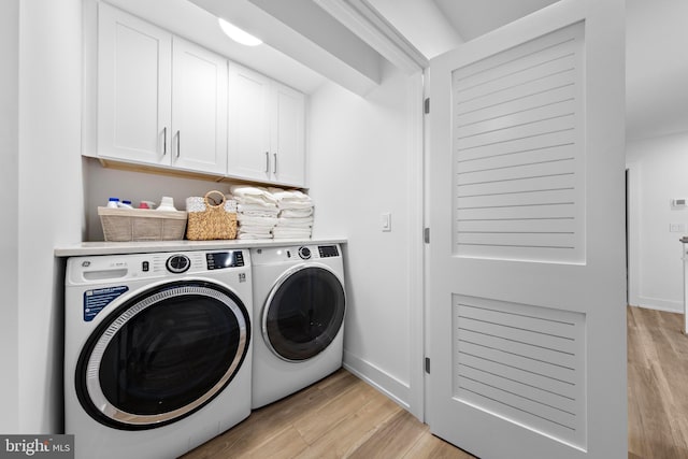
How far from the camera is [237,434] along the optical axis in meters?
1.28

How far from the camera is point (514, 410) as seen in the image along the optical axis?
108cm

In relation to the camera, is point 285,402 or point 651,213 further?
point 651,213

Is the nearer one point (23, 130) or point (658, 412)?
point (23, 130)

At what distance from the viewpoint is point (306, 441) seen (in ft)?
4.10

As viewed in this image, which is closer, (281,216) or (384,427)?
(384,427)

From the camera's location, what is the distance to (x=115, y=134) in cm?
143

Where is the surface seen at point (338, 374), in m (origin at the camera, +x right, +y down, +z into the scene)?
(-0.04, 1.02, 1.82)

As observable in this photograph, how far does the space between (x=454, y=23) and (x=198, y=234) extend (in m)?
2.08

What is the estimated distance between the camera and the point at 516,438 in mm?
1066

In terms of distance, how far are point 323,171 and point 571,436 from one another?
78.7 inches

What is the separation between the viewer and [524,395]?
1062mm

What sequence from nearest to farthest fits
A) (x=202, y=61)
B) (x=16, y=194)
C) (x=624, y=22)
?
(x=16, y=194) → (x=624, y=22) → (x=202, y=61)

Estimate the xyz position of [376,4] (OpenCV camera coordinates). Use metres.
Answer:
(0.14, -0.98, 1.13)

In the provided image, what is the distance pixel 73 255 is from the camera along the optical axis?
0.97 meters

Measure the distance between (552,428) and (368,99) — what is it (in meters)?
1.94

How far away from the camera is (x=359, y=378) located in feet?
5.83

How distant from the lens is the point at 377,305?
170 centimetres

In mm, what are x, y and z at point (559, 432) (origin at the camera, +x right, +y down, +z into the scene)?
(827, 780, 992)

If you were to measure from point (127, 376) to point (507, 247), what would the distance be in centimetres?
164

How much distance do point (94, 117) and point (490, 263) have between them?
6.99 ft

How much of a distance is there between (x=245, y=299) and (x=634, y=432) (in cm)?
206

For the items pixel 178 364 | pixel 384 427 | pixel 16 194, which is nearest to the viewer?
pixel 16 194
